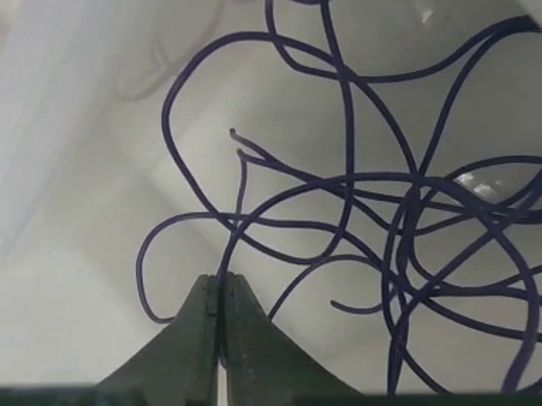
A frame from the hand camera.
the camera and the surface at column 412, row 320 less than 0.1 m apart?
no

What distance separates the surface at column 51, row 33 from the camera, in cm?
9 cm, roughly.

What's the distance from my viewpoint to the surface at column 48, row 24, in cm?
It's 9 cm away.

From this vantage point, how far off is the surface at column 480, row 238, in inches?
It's 6 in away.

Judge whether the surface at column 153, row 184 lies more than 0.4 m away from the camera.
no

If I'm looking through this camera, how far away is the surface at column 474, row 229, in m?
Approximately 0.15 m.

